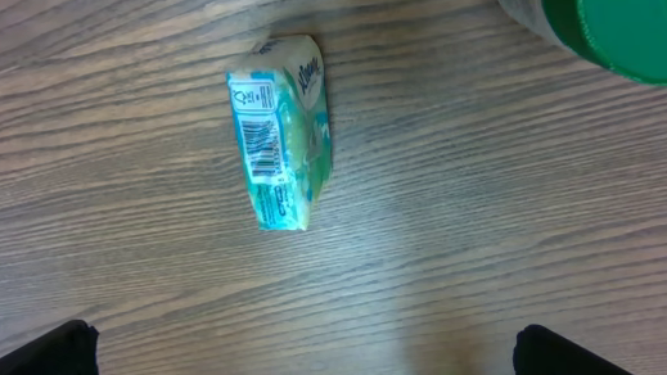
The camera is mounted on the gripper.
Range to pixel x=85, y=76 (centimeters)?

20.5

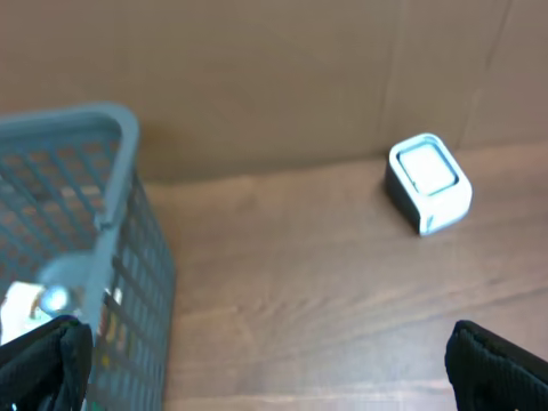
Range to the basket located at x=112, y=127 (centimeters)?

39.9

